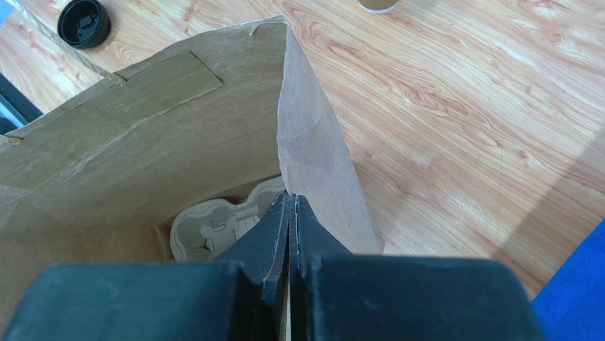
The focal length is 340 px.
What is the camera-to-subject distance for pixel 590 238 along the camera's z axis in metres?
0.298

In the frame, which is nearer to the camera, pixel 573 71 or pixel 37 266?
pixel 37 266

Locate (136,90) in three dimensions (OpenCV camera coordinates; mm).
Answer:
(-92, -44, 182)

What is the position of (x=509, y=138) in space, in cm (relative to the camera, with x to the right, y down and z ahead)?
(25.6, -4.0, 42.6)

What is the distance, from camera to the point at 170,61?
17.1 centimetres

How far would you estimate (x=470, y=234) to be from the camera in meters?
0.418

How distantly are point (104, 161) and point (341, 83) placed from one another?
329mm

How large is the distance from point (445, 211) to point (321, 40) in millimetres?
290

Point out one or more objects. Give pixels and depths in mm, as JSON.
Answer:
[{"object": "carrier", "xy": [214, 227], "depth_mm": 425}]

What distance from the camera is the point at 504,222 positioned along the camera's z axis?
1.356ft

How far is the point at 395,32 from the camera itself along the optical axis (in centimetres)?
47.2

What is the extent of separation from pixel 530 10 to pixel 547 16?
0.85 inches

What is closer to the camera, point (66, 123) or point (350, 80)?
point (66, 123)

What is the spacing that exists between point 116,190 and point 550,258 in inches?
18.48

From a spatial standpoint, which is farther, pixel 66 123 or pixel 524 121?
pixel 524 121

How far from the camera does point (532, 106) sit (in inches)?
16.81

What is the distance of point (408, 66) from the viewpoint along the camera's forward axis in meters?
0.461

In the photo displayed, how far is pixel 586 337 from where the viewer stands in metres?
0.272
